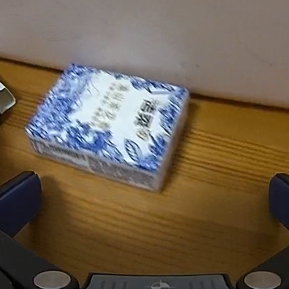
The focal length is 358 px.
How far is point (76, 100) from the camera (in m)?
0.161
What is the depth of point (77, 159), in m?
0.153
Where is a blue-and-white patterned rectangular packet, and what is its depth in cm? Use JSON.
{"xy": [110, 124], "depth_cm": 15.2}
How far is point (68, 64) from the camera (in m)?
0.186
